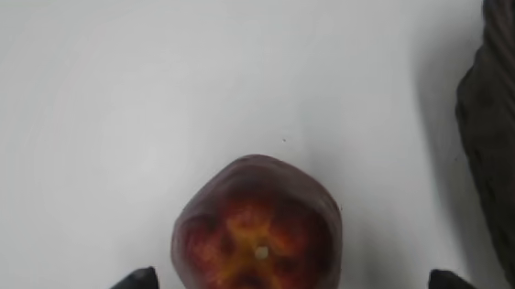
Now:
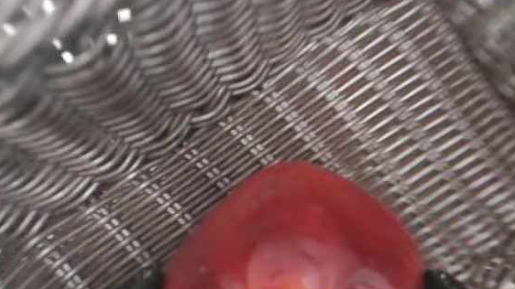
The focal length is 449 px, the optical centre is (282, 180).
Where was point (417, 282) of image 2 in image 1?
on the gripper
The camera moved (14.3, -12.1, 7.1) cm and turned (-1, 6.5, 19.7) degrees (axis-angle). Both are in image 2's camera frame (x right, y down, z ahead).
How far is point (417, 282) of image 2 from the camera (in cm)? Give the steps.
Match in image 1: it moves with the camera, so can't triangulate
Estimated depth ≈ 10.6 cm
